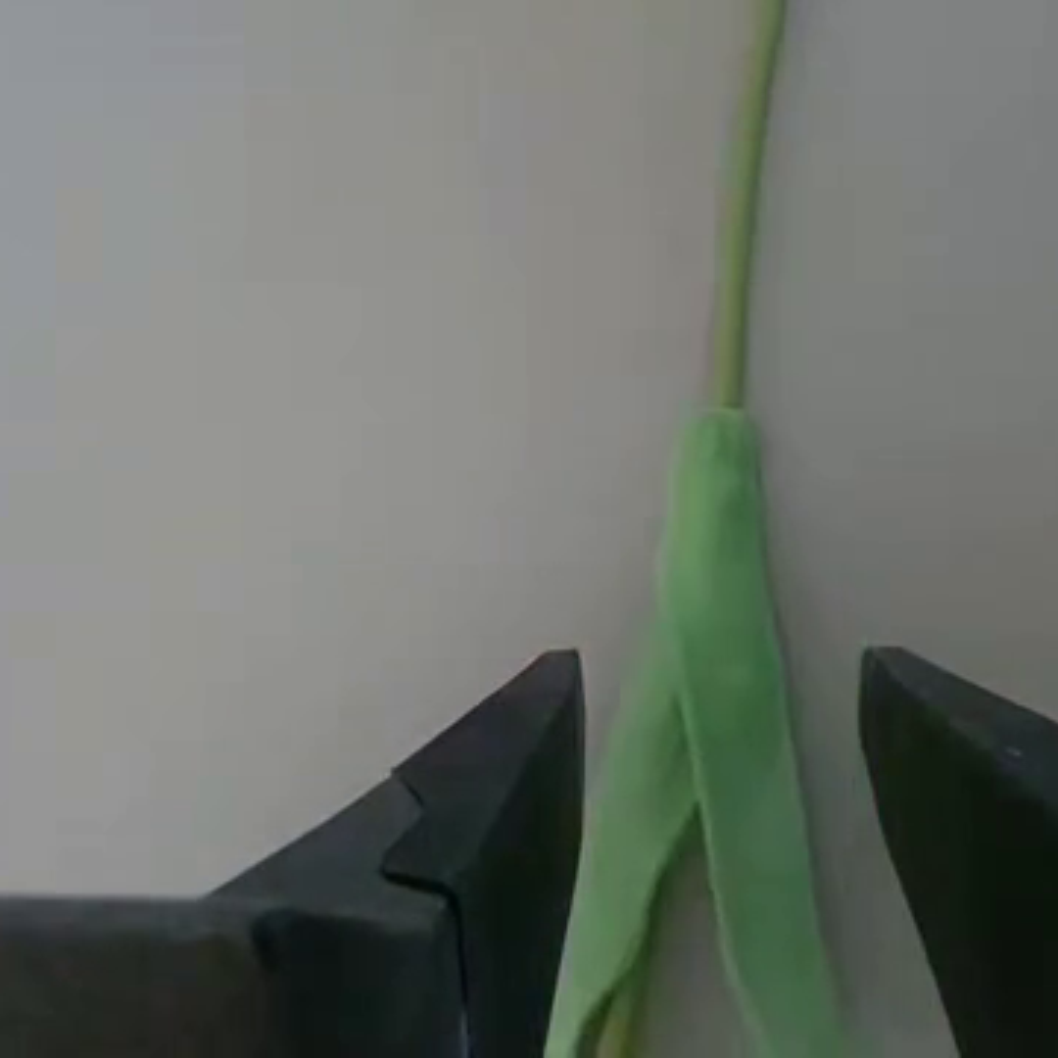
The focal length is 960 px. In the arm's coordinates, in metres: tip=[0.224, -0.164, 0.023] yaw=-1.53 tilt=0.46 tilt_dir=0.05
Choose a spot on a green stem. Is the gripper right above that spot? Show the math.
Green stem: at (753, 107)
Going straight down, the gripper lands at: (703, 695)
Error right in the image: about 0.010 m
Error up in the image: about 0.089 m
Image right, in the arm's axes = (cos(yaw), sin(yaw)) = (cos(-1.53), sin(-1.53)) = (0.041, -0.999)
Image up, in the arm's axes = (-sin(yaw), cos(yaw)) = (0.999, 0.041)
Move = error right * image right + error up * image up = 0.010 * (0.041, -0.999) + 0.089 * (0.999, 0.041) = (0.089, -0.006) m
New position = tip + move = (0.224, -0.164) + (0.089, -0.006) = (0.313, -0.170) m
Length of the move = sqrt(0.089^2 + (-0.006)^2) = 0.089 m
Lined up (within 0.02 m)? 0.089 >= 0.02, so no
